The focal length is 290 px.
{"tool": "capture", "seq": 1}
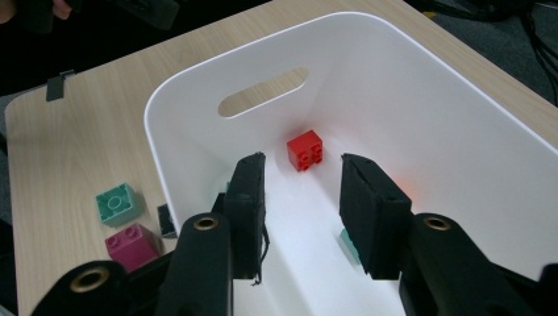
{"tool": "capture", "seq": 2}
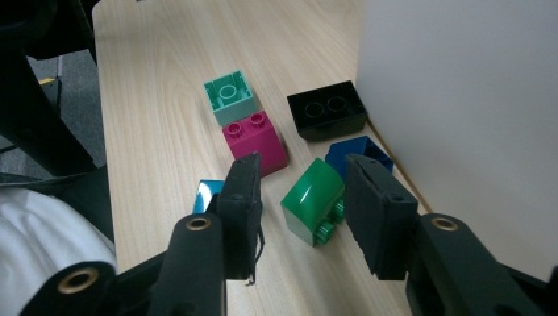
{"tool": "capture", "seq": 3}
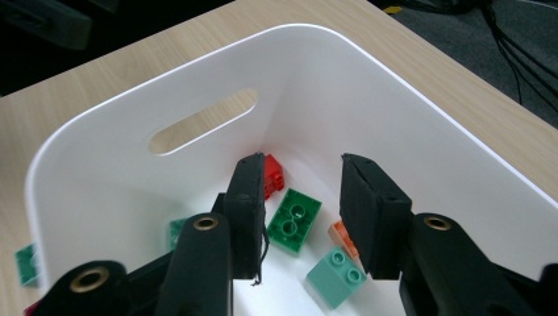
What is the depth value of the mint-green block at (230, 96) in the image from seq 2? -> 21.3 cm.
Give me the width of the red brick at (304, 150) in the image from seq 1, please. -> 3.6 cm.
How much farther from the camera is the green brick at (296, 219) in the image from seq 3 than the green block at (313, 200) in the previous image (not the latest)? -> 9.4 cm.
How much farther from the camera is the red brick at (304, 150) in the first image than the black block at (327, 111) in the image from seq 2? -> 8.5 cm.
